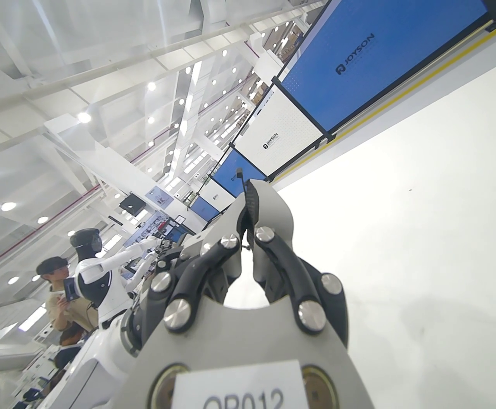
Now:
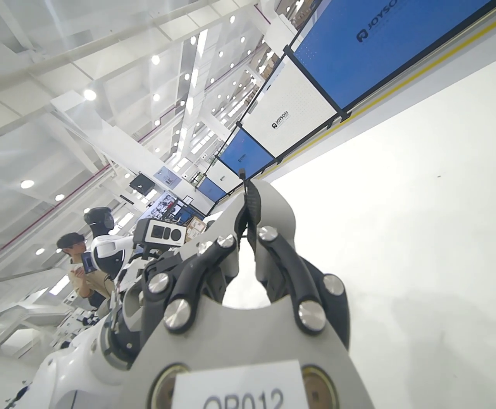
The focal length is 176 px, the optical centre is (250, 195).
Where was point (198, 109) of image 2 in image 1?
[192, 130]
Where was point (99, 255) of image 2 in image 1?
[84, 280]
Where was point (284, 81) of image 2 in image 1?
[273, 106]
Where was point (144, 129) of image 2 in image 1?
[137, 150]
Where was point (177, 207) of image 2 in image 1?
[169, 226]
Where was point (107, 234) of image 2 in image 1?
[93, 256]
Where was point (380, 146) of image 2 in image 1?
[364, 163]
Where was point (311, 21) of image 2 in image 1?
[296, 56]
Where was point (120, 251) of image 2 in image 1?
[107, 274]
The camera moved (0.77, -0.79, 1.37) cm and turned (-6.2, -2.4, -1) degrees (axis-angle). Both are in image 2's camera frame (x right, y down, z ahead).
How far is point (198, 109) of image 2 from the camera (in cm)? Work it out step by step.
Match in image 1: (192, 130)
Lens distortion: small
With the camera's turn undone = (192, 130) rotated by (6.2, 2.4, 1) degrees = (199, 107)
Disparity in y = 107 - 109 = -2 px, too small to triangulate
Depth: about 682.8 cm
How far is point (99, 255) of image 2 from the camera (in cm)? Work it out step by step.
Match in image 1: (84, 280)
Lens distortion: too large to triangulate
Depth: about 137.1 cm
